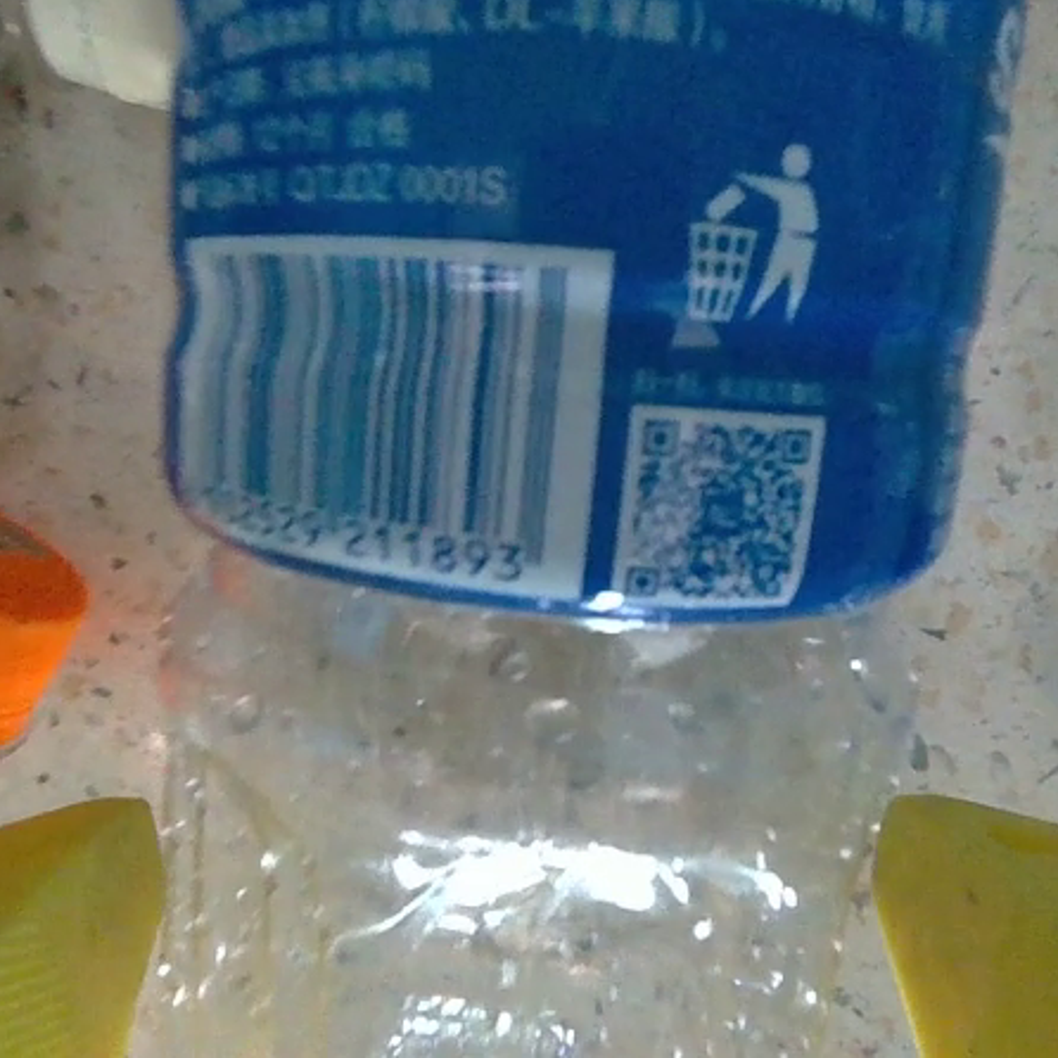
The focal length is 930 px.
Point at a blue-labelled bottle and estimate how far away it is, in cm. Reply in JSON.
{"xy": [584, 228], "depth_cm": 4.8}
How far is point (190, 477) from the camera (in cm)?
6.2
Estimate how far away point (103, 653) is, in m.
0.122
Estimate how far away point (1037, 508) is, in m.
0.111
